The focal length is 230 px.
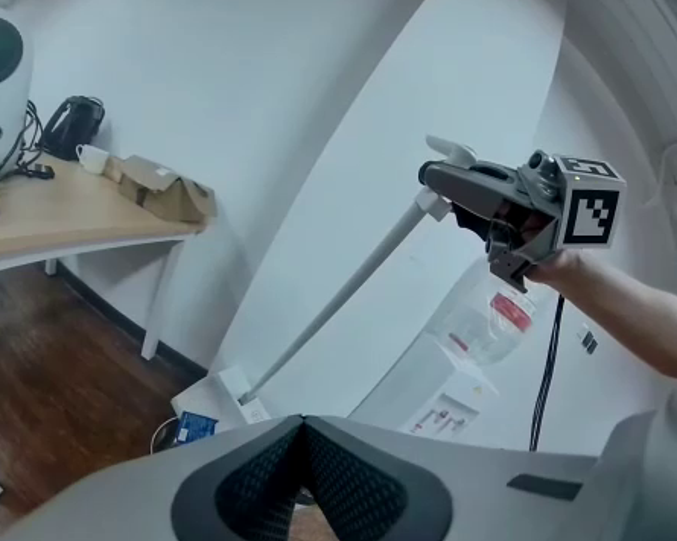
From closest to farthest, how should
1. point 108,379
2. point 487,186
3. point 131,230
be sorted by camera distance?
point 487,186 < point 131,230 < point 108,379

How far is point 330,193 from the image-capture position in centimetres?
61.2

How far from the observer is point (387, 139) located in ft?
1.95

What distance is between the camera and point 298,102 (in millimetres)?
776

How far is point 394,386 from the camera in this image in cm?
87.7

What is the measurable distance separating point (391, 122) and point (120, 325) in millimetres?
1485

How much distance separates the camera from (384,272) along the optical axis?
65.7 cm

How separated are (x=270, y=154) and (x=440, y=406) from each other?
1.11m

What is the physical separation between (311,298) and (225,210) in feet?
1.69

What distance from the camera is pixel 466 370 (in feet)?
2.29

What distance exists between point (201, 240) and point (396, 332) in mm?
823

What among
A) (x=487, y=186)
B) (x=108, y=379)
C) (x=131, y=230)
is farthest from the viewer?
(x=108, y=379)

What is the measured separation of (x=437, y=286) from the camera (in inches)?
26.55

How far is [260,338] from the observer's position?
0.67 m

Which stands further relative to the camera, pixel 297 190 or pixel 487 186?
pixel 297 190

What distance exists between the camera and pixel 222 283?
2.889ft

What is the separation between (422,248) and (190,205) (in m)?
0.73

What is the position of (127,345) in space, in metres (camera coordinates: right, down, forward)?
(-1.048, 0.359, 0.816)

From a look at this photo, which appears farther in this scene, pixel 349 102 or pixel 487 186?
pixel 349 102

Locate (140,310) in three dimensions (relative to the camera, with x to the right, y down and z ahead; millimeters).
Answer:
(-969, 181, 869)

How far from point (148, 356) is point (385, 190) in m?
1.25

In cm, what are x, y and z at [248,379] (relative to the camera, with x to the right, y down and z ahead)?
(-30.6, 37.7, 69.5)
